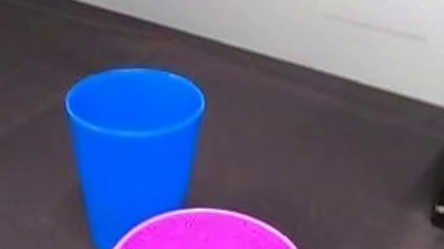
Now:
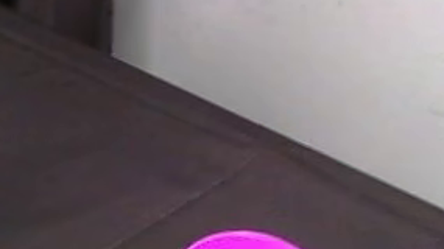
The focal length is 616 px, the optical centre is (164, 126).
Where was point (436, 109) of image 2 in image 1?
[332, 15]
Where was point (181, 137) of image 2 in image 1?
[86, 38]
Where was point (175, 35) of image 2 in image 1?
out of view
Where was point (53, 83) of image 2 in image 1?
out of view
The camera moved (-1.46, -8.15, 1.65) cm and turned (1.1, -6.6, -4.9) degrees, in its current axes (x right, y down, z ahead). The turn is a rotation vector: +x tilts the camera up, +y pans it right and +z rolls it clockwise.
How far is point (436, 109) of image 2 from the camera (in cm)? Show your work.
Match in image 1: (332, 15)
Lens distortion: small
With the camera's turn undone = (332, 15) rotated by (-1.1, 6.6, 4.9) degrees = (419, 41)
Parallax in y = 41 − 109 = -68 px
Pixels from centre = 41 − 126 = -85 px
Depth = (focal length × move down − pixels from centre × move ahead) ÷ parallax = (616 × (-8.15) − (-85) × 1.65) ÷ (-68) = (-5020.4 − (-140.25)) ÷ (-68) = -4880.15 ÷ (-68) = 71.8 cm
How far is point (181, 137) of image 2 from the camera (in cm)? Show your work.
Match in image 1: (86, 38)
Lens distortion: small
With the camera's turn undone = (86, 38) rotated by (-1.1, 6.6, 4.9) degrees = (165, 47)
Parallax in y = 47 − 137 = -90 px
Pixels from centre = 47 − 126 = -79 px
Depth = (focal length × move down − pixels from centre × move ahead) ÷ parallax = (616 × (-8.15) − (-79) × 1.65) ÷ (-90) = (-5020.4 − (-130.35)) ÷ (-90) = -4890.05 ÷ (-90) = 54.3 cm
